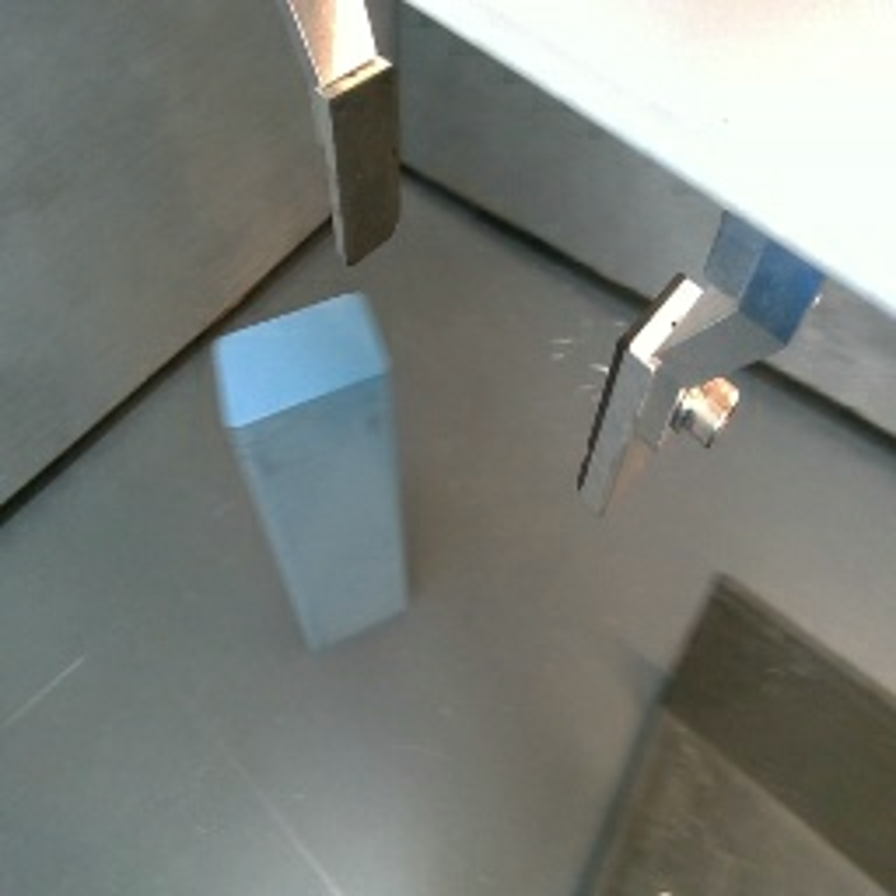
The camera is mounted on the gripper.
Please report the distance between the lens and the block near (302,397). I need it in cm. Digits only.
13.5
length the block near (302,397) please
I need it in cm. Digits only.
10.0
Tell me the width of the block near (302,397) in the real world. I need it in cm. Digits only.
3.9
